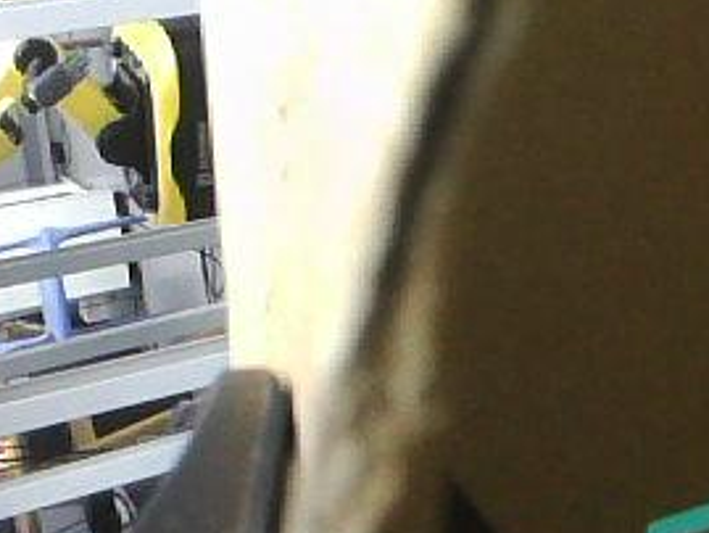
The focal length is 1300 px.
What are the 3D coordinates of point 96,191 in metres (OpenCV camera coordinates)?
(-0.995, -0.288, 4.985)

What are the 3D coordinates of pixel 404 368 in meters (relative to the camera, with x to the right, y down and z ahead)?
(0.005, 0.011, 0.143)

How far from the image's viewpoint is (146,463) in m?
2.55

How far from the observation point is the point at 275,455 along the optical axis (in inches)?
3.96

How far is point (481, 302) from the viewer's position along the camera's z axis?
5.55 inches

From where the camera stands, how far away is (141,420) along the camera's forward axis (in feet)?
9.87

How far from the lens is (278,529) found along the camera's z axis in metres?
0.09

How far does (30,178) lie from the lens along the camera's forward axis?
517.0 cm

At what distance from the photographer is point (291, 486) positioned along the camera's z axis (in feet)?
0.33

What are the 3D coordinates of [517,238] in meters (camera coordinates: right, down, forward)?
(0.017, -0.003, 0.140)

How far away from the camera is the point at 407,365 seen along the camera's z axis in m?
0.14

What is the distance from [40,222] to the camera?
4987mm
